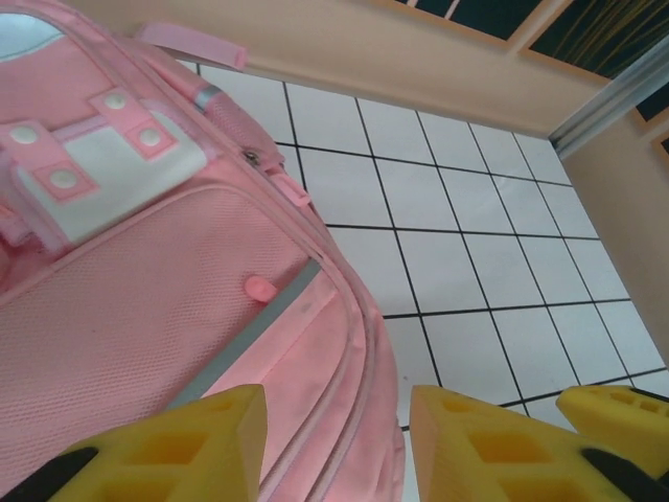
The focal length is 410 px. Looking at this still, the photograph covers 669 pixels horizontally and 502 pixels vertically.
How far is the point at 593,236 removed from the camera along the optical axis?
0.64 metres

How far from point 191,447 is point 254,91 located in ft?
1.48

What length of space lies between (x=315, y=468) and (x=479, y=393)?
24.5 cm

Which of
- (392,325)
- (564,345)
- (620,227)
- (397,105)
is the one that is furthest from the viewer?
(620,227)

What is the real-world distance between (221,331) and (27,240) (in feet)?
0.36

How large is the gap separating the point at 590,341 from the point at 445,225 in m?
0.24

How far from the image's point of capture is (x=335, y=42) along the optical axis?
1.645ft

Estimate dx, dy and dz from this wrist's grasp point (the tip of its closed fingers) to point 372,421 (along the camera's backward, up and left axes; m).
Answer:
(-0.156, -0.068, -0.023)

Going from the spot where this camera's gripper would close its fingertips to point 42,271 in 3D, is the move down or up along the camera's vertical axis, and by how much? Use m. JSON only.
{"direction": "up", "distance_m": 0.025}

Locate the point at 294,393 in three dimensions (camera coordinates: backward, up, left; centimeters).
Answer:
(-22.3, -7.6, 2.1)

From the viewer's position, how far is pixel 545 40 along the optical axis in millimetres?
567

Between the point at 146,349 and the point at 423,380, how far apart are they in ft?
0.87

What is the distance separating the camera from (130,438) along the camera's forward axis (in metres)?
0.07

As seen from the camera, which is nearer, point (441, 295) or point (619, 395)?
point (619, 395)

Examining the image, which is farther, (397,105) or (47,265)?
(397,105)

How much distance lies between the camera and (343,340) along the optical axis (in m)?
0.25

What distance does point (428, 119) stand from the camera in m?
0.59

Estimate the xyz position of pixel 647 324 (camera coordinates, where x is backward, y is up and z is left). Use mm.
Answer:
(-627, -109, -483)

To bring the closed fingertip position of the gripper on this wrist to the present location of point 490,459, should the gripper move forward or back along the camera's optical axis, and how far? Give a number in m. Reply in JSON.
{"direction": "back", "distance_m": 0.021}

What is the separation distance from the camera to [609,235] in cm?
69.3

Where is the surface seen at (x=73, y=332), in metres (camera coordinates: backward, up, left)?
(-0.191, -0.037, 0.121)

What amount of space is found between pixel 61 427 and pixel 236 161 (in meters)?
0.19

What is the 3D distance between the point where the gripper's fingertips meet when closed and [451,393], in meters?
0.03

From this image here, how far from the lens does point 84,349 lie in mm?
190

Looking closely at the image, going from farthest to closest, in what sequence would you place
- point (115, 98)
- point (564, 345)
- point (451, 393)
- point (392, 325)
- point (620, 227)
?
point (620, 227)
point (564, 345)
point (392, 325)
point (115, 98)
point (451, 393)

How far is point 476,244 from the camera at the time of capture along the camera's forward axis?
50.8 centimetres
